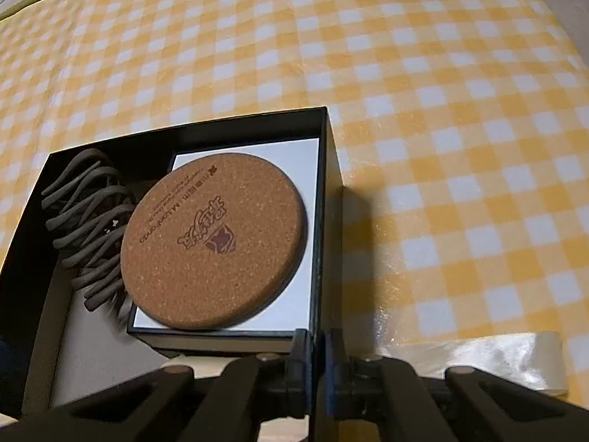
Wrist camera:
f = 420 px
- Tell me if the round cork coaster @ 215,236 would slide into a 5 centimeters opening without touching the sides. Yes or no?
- no
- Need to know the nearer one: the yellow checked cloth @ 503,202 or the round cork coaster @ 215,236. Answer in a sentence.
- The round cork coaster is the nearer one.
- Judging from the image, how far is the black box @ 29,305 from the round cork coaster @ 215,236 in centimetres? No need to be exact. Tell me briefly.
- About 14 centimeters.
